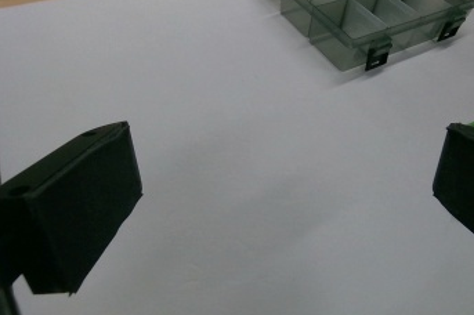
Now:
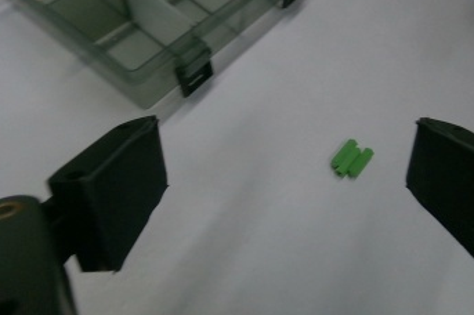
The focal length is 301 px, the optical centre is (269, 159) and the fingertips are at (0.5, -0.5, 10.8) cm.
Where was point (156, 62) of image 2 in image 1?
[364, 40]
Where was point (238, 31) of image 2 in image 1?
[404, 47]
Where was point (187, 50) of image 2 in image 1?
[379, 41]
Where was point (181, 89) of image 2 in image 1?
[366, 64]
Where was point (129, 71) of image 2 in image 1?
[351, 38]
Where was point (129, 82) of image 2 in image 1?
[347, 46]
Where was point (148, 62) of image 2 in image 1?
[361, 38]
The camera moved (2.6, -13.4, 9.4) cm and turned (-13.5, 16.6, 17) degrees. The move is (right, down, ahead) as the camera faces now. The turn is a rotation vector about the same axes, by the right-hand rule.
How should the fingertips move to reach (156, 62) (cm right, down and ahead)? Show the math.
In image 1: (364, 40)
Lens distortion: small
With the camera's turn undone = (364, 40) rotated by (13.5, -16.6, -17) degrees = (228, -59)
Disparity in y = -59 - 62 = -121 px
Pixels from centre = -59 - 159 = -218 px
Depth = (focal length · move down - pixels from centre · move ahead) / disparity = (301 · (-13.4) - (-218) · 9.4) / (-121) = (-4033.4 - (-2049.2)) / (-121) = -1984.2 / (-121) = 16.4 cm
Right of the camera = (x - centre x) · depth / focal length = (156 - 269) · 16.4 / 301 = -6.2 cm
Down from the camera = (y - centre y) · depth / focal length = (62 - 159) · 16.4 / 301 = -5.3 cm
Offset = (right, down, depth) - fingertips = (-6.2, -5.3, 16.4) - (0.5, -0.5, 10.8) = (-6.7, -4.8, 5.6) cm
Between the fingers? no
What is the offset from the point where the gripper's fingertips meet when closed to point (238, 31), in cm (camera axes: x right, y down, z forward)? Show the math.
In image 1: (404, 47)
Lens distortion: small
With the camera's turn undone = (404, 47) rotated by (13.5, -16.6, -17) degrees = (270, -56)
Disparity in y = -56 - 31 = -87 px
Pixels from centre = -56 - 159 = -215 px
Depth = (focal length · move down - pixels from centre · move ahead) / disparity = (301 · (-13.4) - (-215) · 9.4) / (-87) = (-4033.4 - (-2021)) / (-87) = -2012.4 / (-87) = 23.1 cm
Right of the camera = (x - centre x) · depth / focal length = (238 - 269) · 23.1 / 301 = -2.4 cm
Down from the camera = (y - centre y) · depth / focal length = (31 - 159) · 23.1 / 301 = -9.8 cm
Offset = (right, down, depth) - fingertips = (-2.4, -9.8, 23.1) - (0.5, -0.5, 10.8) = (-2.9, -9.3, 12.3) cm
Between the fingers? no
